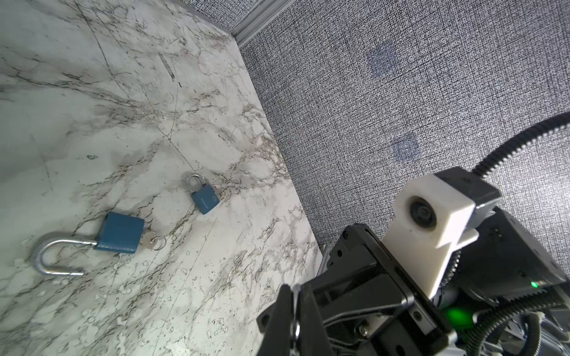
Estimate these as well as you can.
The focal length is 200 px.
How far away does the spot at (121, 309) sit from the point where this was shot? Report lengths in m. Around 0.207 m.
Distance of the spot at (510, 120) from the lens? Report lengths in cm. Close to 47.6 cm.
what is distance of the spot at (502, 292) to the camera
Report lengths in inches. Around 6.4 in.
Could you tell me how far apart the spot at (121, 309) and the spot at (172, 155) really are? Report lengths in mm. I get 191 mm.
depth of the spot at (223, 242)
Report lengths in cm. Close to 34.2 cm.
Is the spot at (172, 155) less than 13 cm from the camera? no
